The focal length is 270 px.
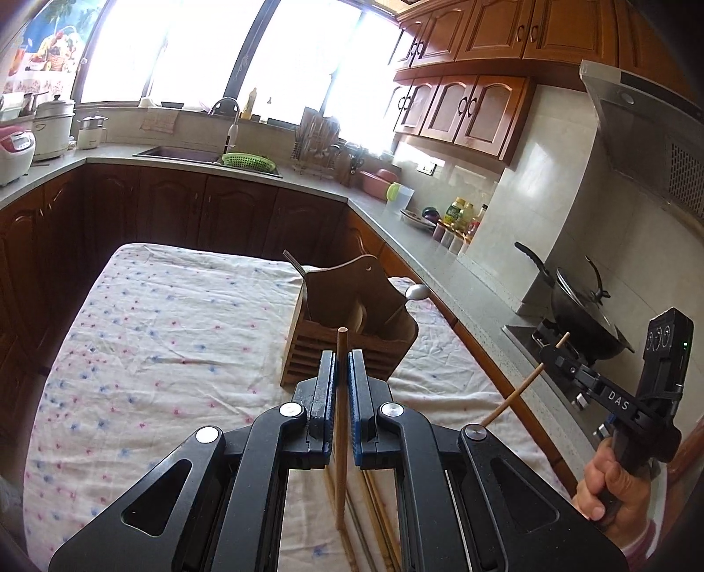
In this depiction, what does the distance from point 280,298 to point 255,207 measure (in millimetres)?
880

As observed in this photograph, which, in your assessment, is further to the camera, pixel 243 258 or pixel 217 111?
pixel 217 111

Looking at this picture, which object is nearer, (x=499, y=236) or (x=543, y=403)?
(x=543, y=403)

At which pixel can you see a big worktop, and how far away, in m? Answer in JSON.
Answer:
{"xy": [154, 352], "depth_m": 0.296}

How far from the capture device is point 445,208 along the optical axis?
4.683 ft

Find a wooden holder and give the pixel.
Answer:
(352, 335)

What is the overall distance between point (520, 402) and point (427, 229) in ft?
3.330

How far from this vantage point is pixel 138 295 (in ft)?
1.195

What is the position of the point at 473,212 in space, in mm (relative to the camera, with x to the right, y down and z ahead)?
(677, -385, 1209)

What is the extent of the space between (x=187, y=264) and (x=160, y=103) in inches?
65.30

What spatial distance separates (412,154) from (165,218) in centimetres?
165.9

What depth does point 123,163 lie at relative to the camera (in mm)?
864

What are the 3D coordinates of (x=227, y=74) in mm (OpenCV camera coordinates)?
(-755, -1459, 1299)

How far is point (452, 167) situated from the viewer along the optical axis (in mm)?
1395

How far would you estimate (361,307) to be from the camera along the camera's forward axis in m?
0.316

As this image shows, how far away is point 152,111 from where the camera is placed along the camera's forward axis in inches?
44.11

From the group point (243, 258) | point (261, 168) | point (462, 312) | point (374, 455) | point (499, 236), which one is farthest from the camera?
point (261, 168)

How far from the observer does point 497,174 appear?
3.617 ft

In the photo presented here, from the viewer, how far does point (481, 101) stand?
869mm
